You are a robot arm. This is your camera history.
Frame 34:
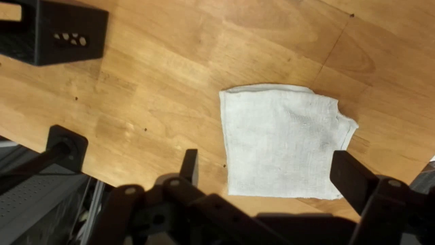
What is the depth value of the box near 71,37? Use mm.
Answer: 354 mm
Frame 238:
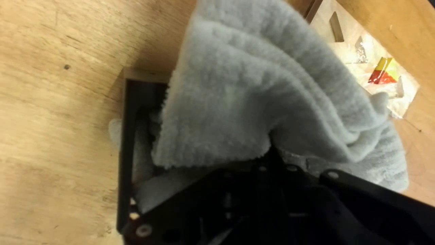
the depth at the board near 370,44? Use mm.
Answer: 296 mm
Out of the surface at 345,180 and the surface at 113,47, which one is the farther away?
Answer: the surface at 113,47
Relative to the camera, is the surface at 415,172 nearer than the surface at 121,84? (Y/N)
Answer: N
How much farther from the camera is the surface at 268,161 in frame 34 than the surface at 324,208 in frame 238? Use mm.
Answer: 344 mm
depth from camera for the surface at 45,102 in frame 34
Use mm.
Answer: 469 mm
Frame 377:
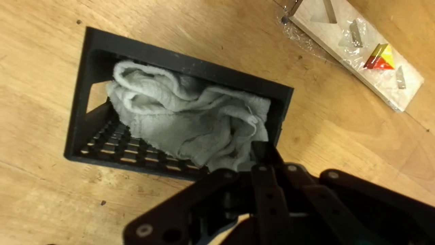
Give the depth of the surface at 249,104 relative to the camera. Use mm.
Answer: 180 mm
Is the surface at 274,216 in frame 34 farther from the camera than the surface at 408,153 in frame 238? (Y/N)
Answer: N
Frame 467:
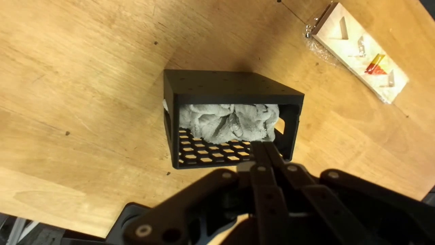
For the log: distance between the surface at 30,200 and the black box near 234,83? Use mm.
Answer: 333 mm
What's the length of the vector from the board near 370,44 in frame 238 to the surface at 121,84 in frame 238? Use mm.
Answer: 283 mm
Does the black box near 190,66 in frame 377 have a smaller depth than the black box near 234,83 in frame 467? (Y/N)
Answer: Y
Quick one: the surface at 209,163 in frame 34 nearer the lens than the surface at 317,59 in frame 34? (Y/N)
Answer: N
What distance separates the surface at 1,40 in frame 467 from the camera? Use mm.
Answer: 280 mm
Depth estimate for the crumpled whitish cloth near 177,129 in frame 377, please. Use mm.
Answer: 196 mm
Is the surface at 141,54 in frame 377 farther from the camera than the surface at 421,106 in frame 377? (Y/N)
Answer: N
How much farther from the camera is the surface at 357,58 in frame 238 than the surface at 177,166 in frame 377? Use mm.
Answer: 119 mm
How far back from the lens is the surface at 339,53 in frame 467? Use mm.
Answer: 382 mm
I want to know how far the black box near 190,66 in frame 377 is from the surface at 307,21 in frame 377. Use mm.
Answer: 197 mm
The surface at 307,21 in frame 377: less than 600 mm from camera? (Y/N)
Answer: Y
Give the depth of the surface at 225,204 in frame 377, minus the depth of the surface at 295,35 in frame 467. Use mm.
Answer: -251 mm
